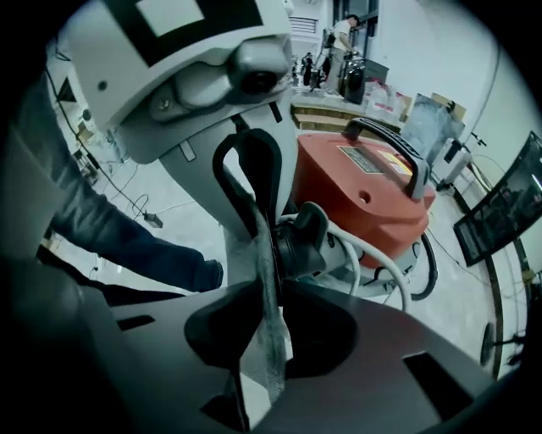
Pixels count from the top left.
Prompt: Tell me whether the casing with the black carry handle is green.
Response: No, that casing is red.

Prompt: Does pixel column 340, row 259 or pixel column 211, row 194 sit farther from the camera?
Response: Pixel column 340, row 259

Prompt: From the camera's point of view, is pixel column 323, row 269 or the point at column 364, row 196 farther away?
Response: Pixel column 323, row 269

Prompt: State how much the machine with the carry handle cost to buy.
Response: I can't tell its price from the photo.

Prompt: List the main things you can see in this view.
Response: I can see gripper jaws, a white device with a camera-like lens, a red machine with a black handle, white hoses, cables on the floor, and people.

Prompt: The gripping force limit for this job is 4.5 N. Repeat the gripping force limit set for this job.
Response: The gripping force limit is 4.5 N.

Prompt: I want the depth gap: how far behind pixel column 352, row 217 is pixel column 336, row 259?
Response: 0.8 inches

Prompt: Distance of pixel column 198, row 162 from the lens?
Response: 3.5 inches

